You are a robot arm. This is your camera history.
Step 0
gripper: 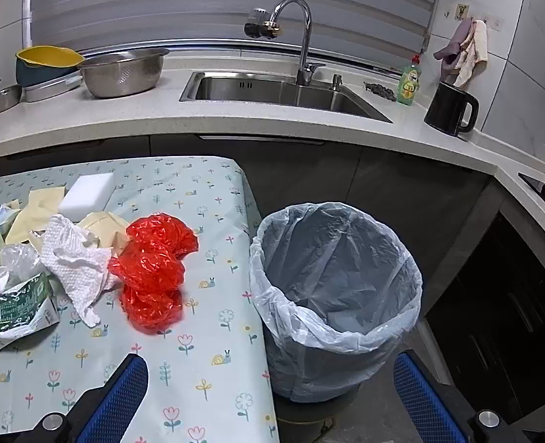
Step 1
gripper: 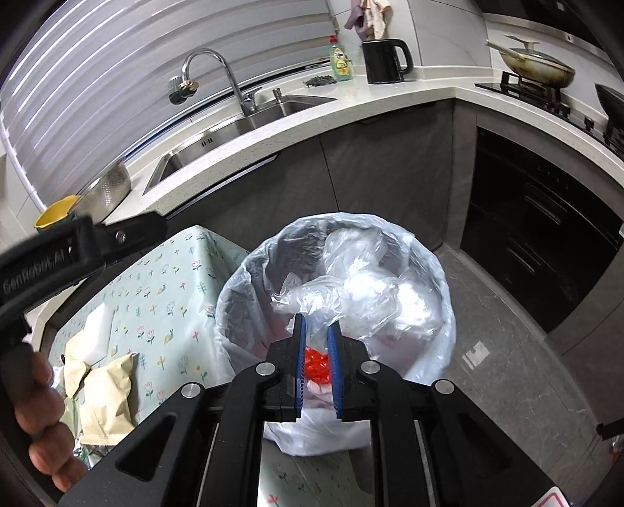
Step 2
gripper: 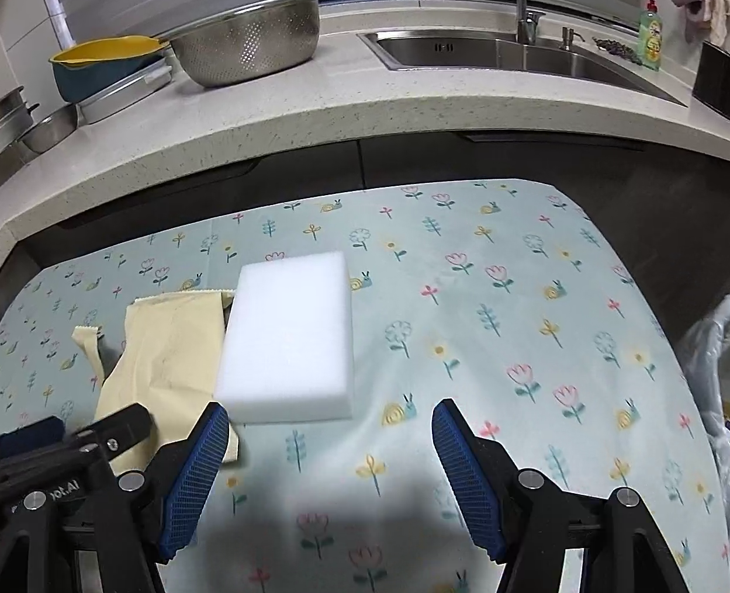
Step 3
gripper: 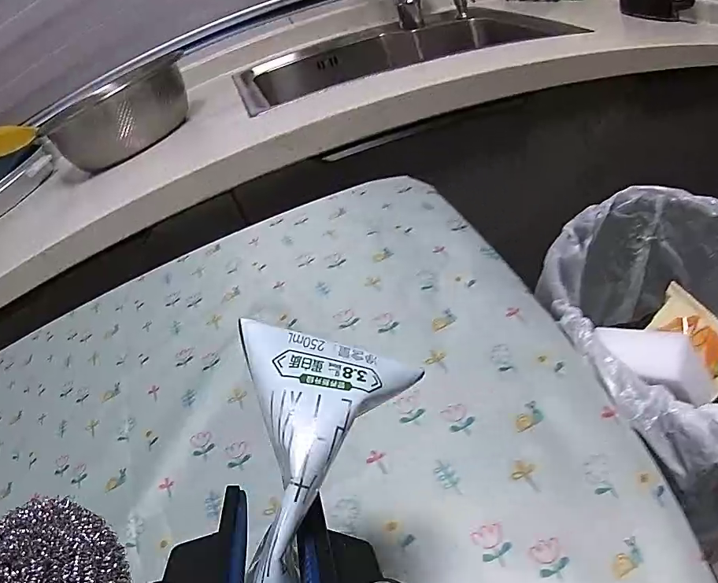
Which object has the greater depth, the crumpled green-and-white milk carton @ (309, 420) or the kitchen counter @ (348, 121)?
The kitchen counter.
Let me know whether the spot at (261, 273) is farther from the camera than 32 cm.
Yes.
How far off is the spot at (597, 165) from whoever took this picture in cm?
~67.8 cm.
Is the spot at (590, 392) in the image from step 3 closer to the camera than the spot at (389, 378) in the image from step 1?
No.
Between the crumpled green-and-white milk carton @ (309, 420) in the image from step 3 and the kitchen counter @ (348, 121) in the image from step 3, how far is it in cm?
~49.6 cm.
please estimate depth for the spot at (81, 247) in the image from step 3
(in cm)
~52.2 cm.
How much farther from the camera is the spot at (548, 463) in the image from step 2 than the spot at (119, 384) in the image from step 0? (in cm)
7.3 cm.
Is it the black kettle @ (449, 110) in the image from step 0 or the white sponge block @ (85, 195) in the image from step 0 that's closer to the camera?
The white sponge block.
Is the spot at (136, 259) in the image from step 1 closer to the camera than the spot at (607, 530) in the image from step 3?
No.
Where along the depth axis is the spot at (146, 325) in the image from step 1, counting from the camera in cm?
~27.9 cm.
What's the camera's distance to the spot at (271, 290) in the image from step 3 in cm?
~40.9 cm.
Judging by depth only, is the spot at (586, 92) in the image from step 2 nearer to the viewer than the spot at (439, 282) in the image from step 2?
No.
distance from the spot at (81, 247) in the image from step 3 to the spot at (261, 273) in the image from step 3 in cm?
~26.2 cm.
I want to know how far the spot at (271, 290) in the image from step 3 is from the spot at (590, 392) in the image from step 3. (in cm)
~26.4 cm.
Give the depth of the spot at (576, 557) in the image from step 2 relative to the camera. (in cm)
~11.7 cm.
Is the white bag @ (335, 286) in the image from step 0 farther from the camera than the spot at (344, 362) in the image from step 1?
Yes.
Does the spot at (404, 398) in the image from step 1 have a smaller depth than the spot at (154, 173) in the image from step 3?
Yes.
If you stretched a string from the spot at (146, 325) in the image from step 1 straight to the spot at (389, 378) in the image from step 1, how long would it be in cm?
~34.0 cm.
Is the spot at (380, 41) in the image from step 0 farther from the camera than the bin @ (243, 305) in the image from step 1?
Yes.
